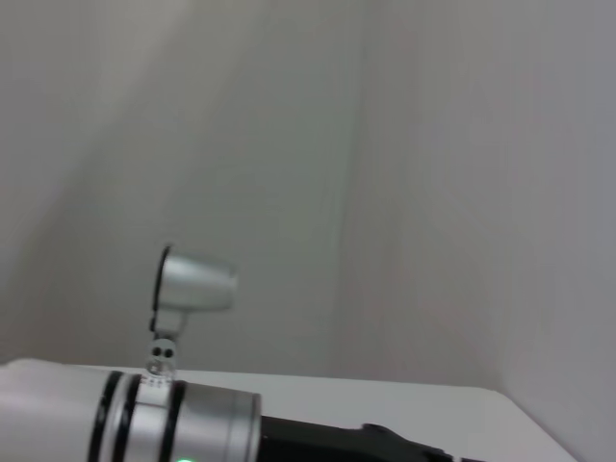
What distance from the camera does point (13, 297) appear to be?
1144 mm

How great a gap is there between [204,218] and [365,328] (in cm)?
39.4

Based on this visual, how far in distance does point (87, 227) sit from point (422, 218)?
0.647 m

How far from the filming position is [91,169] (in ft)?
3.687

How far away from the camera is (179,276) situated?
0.220 metres

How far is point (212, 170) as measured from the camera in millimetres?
1170

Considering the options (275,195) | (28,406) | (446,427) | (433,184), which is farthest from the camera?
(275,195)

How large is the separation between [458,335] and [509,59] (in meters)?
0.385

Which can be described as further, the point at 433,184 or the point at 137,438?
the point at 433,184

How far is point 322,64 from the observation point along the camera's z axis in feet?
3.849

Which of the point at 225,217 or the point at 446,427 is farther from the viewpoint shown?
the point at 225,217

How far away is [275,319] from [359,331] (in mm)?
192

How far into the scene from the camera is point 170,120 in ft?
3.725

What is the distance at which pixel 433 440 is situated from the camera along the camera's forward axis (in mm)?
609

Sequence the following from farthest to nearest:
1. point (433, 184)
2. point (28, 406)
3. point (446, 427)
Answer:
1. point (433, 184)
2. point (446, 427)
3. point (28, 406)

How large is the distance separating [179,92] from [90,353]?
555mm

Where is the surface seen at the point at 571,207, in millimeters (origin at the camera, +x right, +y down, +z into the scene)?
(282, -28, 646)

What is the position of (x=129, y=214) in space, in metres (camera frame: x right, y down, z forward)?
(-0.365, -0.036, 1.155)

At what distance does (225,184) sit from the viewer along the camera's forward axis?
1180 millimetres

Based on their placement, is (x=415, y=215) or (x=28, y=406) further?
(x=415, y=215)

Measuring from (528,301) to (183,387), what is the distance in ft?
1.817

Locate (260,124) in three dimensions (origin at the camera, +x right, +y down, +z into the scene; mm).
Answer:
(-109, -217, 1170)

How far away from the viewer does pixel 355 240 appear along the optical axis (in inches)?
47.92
